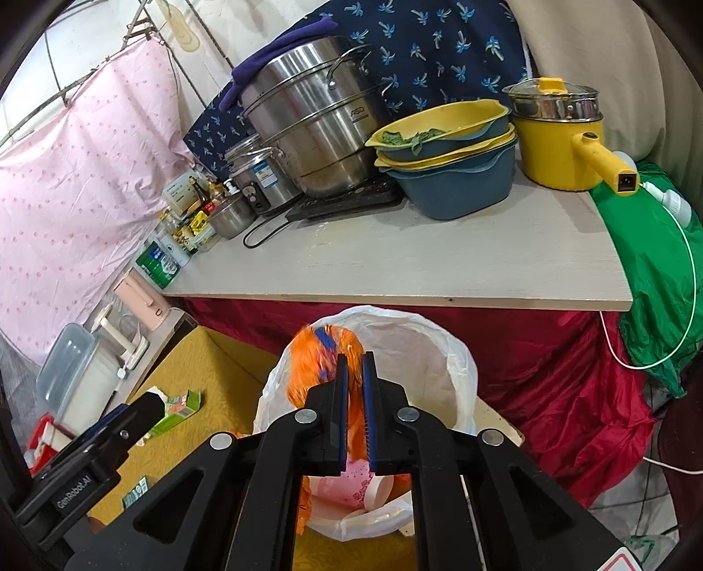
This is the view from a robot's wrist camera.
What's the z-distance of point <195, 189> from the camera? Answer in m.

1.046 m

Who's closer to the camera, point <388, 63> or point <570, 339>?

point <570, 339>

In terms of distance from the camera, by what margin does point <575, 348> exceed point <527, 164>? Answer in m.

0.062 m

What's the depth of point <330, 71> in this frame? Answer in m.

0.344 m

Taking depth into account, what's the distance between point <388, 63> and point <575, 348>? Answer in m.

0.852 m

